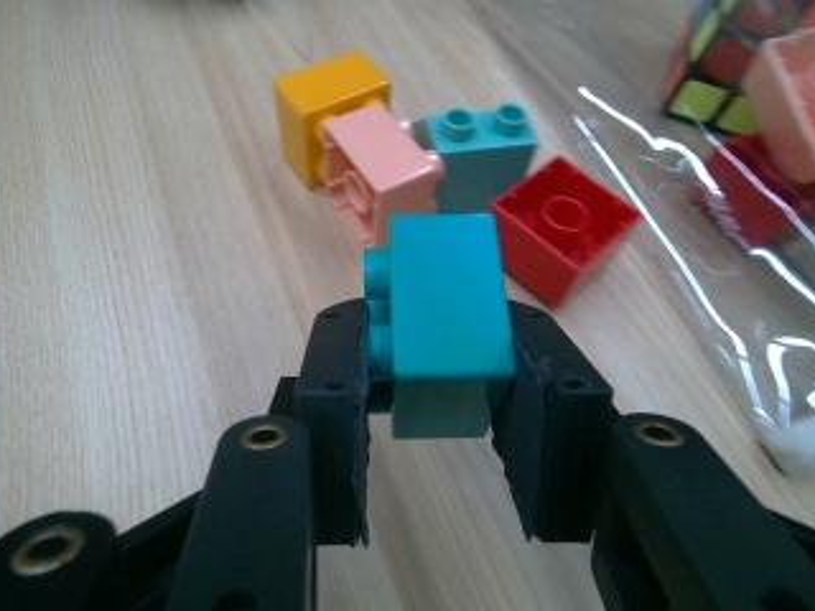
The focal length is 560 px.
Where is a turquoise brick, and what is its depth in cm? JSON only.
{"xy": [434, 276], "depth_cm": 9.6}
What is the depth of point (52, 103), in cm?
20.2
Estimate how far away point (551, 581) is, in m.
0.127
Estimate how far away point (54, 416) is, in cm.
14.1
